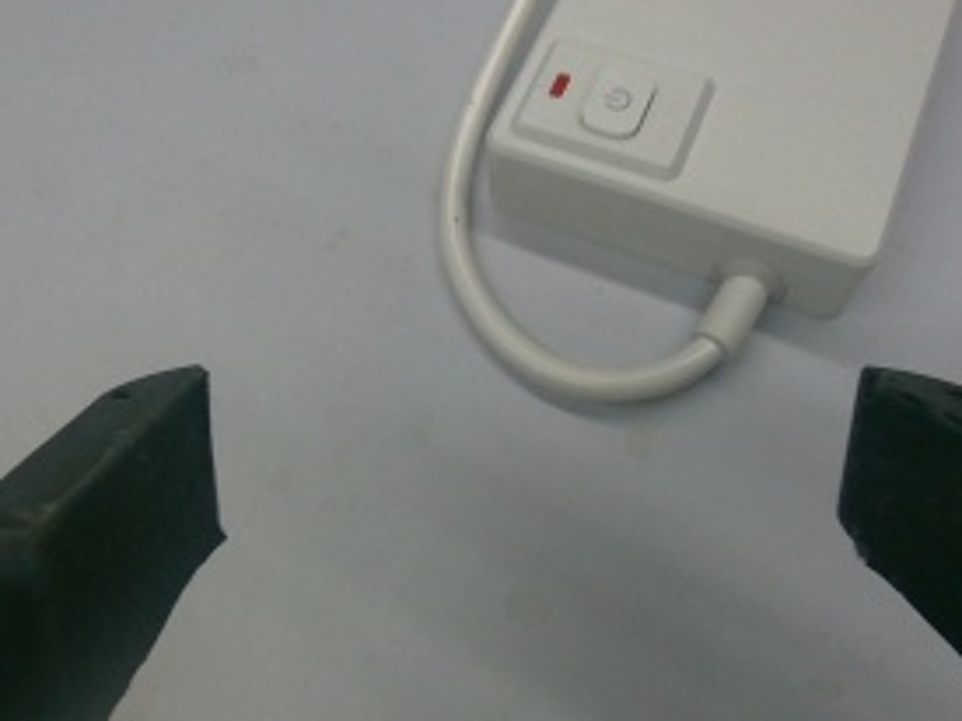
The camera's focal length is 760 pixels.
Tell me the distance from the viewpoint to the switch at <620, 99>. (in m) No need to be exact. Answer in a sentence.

In camera coordinates, the switch at <620, 99> has a depth of 0.17 meters.

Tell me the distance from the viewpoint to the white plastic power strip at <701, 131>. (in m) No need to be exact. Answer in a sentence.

In camera coordinates, the white plastic power strip at <701, 131> has a depth of 0.16 meters.

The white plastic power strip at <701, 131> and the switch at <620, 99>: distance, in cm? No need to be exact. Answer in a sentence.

The white plastic power strip at <701, 131> and the switch at <620, 99> sit about 2 centimeters from each other.

